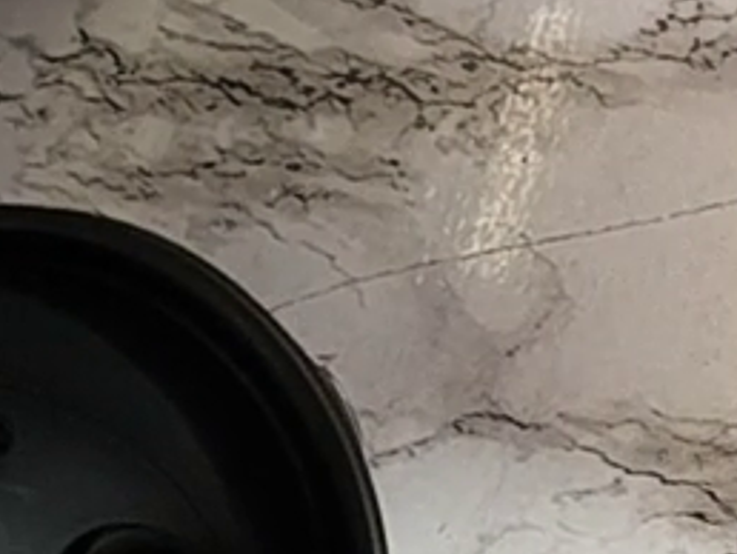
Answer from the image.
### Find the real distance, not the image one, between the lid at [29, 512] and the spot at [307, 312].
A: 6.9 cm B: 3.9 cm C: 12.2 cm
C

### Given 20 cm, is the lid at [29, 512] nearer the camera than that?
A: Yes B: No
A

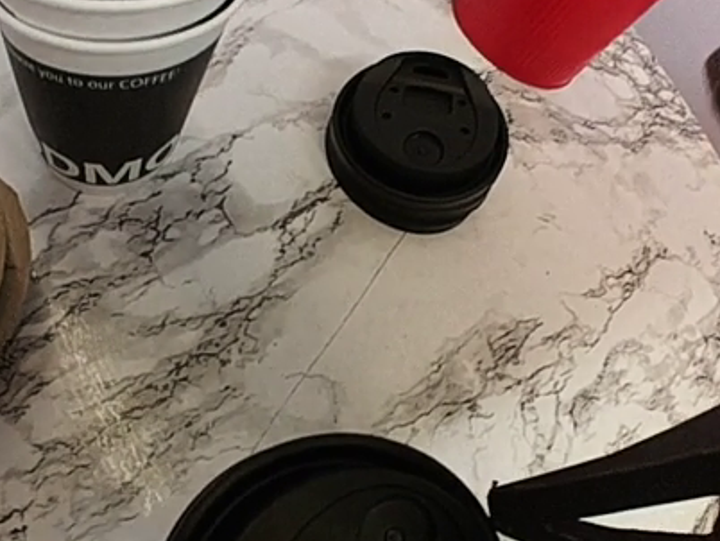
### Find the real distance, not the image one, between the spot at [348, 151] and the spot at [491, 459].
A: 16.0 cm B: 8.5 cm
A

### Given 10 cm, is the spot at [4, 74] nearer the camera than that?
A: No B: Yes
A

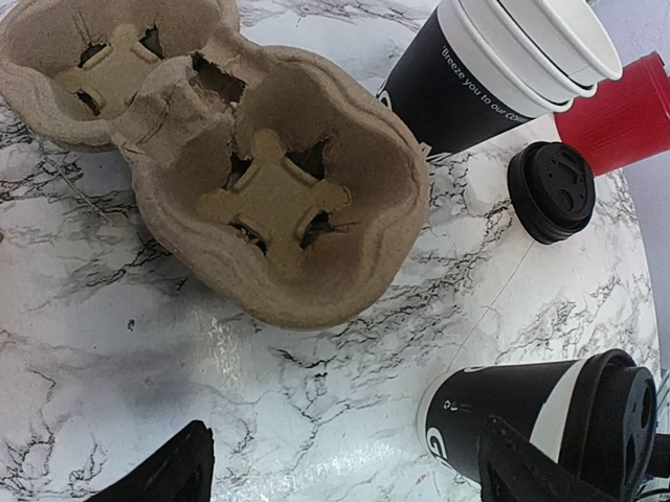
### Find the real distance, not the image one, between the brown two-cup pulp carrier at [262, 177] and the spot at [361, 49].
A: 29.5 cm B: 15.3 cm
B

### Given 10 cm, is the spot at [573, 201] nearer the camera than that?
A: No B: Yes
A

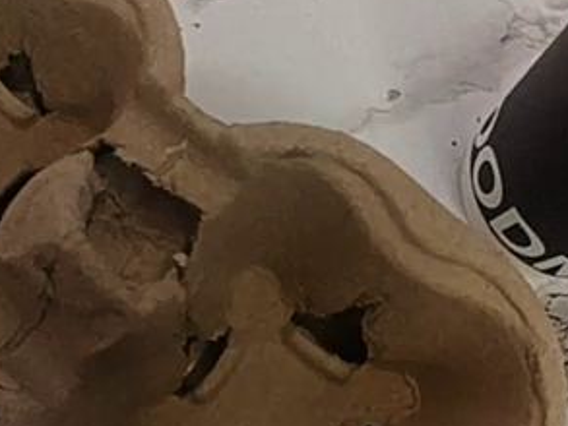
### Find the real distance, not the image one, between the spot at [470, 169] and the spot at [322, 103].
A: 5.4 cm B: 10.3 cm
A

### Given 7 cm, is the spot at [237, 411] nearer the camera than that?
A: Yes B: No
B

